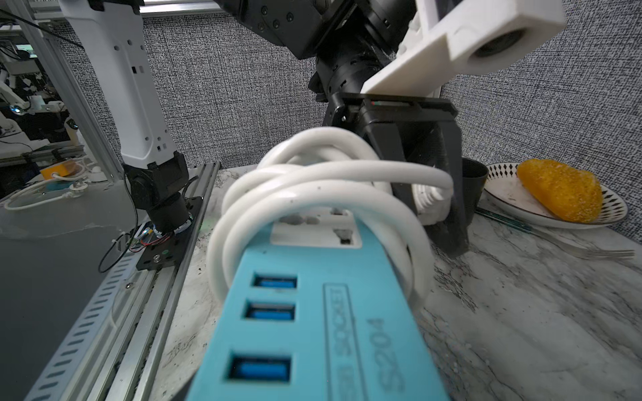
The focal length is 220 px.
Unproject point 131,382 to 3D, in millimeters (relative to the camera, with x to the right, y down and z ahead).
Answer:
(-205, 197, 252)

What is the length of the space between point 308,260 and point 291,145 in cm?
4.5

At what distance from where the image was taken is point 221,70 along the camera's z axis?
63.7 centimetres

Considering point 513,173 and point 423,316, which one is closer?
point 423,316

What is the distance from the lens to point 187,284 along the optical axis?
0.36 m

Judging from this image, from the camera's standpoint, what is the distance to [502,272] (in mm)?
347

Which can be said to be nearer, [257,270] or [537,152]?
[257,270]

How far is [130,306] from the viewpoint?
33.1 centimetres

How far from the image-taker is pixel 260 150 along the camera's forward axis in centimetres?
76.0

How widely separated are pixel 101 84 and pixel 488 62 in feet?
1.39

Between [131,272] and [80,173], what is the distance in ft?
1.70

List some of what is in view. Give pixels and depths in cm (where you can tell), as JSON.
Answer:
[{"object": "fork", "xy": [597, 253]}, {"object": "strip", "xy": [312, 330], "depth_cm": 5.2}, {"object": "cord", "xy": [305, 177]}]

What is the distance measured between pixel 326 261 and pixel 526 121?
2.275ft

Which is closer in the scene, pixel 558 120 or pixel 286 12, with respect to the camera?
pixel 286 12

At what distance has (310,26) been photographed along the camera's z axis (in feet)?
0.57

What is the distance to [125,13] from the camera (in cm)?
27.5

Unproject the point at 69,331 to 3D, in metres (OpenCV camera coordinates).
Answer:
(-0.333, 0.174, 0.305)

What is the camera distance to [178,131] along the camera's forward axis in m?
0.68
